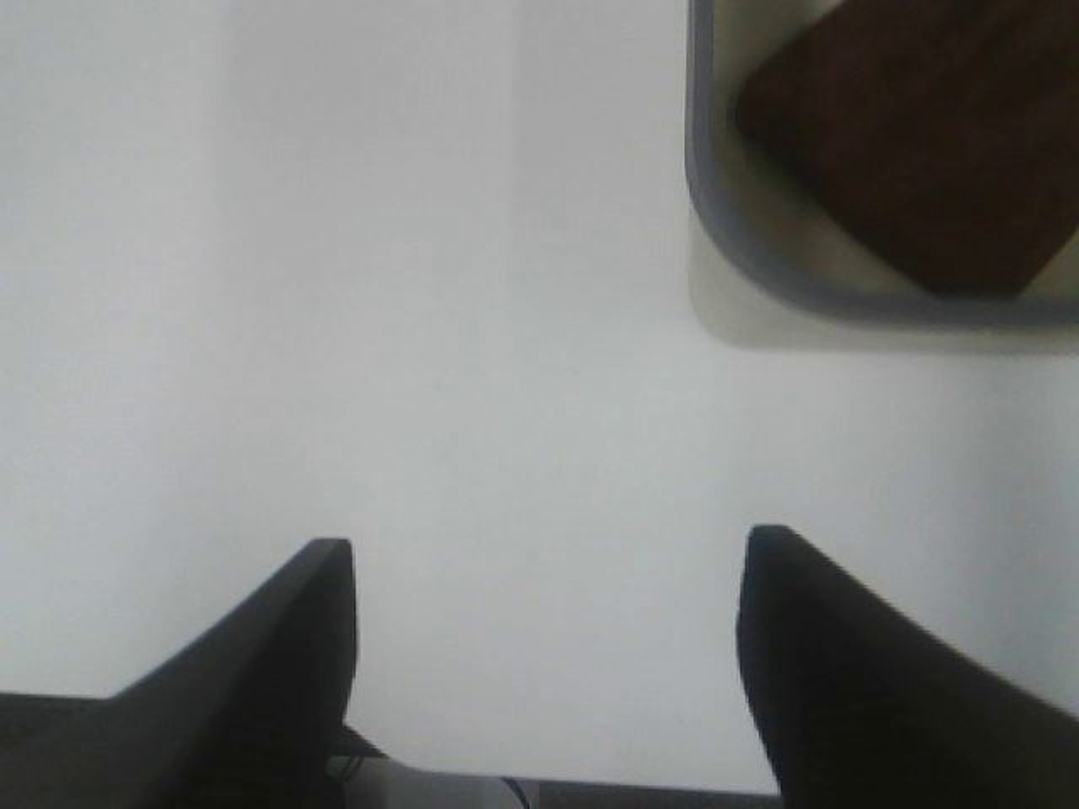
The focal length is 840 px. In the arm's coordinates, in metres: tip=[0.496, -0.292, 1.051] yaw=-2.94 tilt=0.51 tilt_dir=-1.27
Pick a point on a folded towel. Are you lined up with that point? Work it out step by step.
Folded towel: pixel (911, 137)
Spot straight below the gripper: (558, 525)
Error right in the picture: about 0.165 m
Error up in the picture: about 0.180 m
Picture right, in the arm's axes = (cos(yaw), sin(yaw)) = (cos(-2.94), sin(-2.94)) = (-0.980, -0.200)
Picture up, in the arm's axes = (-sin(yaw), cos(yaw)) = (0.200, -0.980)
Move = error right * picture right + error up * picture up = 0.165 * (-0.980, -0.200) + 0.180 * (0.200, -0.980) = (-0.126, -0.209) m
New position = tip + move = (0.496, -0.292) + (-0.126, -0.209) = (0.370, -0.501) m
Length of the move = sqrt((-0.126)^2 + (-0.209)^2) = 0.244 m
Lined up (within 0.02 m)? 0.244 >= 0.02, so no
